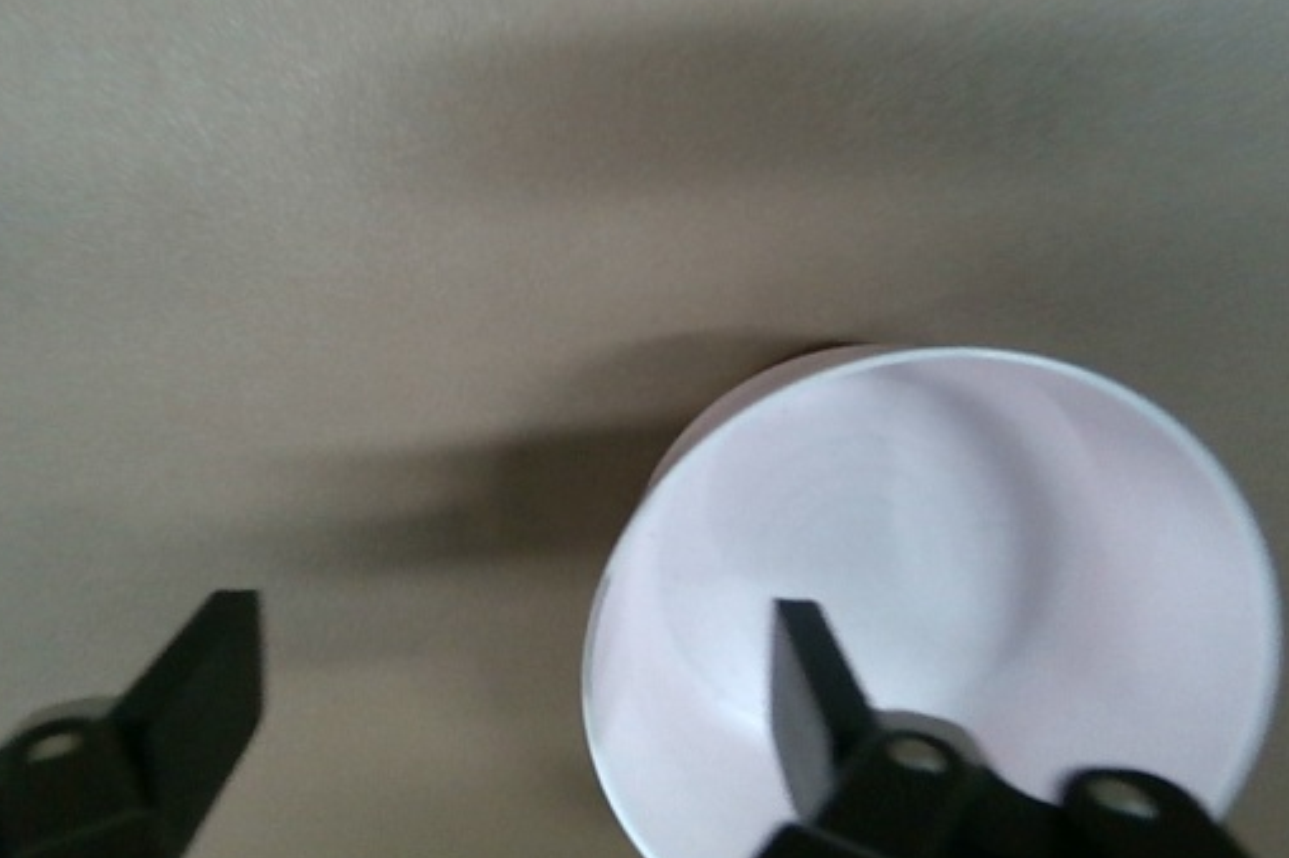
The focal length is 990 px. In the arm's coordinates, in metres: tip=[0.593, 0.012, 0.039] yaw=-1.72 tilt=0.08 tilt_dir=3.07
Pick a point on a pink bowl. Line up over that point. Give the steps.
Pink bowl: at (978, 563)
Where the gripper would land: (527, 556)
Gap right in the image ~ 0.094 m
Gap up in the image ~ -0.003 m
Image right, in the arm's axes = (cos(yaw), sin(yaw)) = (cos(-1.72), sin(-1.72)) = (-0.149, -0.989)
Image up, in the arm's axes = (-sin(yaw), cos(yaw)) = (0.989, -0.149)
Move = gap right * image right + gap up * image up = 0.094 * (-0.149, -0.989) + (-0.003) * (0.989, -0.149) = (-0.017, -0.093) m
Goal = tip + move = (0.593, 0.012) + (-0.017, -0.093) = (0.576, -0.081) m
Length of the move = sqrt((-0.017)**2 + (-0.093)**2) = 0.095 m
Lined up before moving (within 0.02 m)? 0.095 >= 0.02, so no
